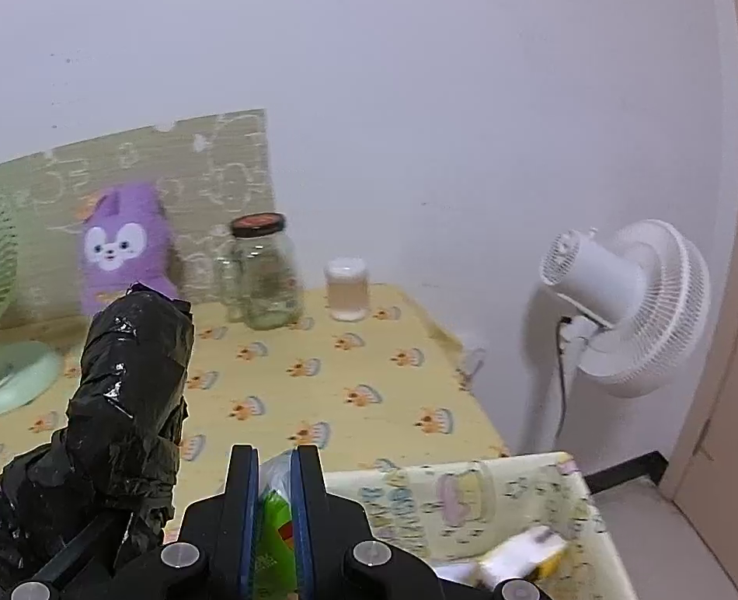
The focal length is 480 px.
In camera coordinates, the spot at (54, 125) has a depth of 543 mm.
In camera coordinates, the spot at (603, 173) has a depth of 790 mm.
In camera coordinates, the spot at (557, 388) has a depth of 772 mm.
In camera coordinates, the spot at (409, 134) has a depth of 687 mm.
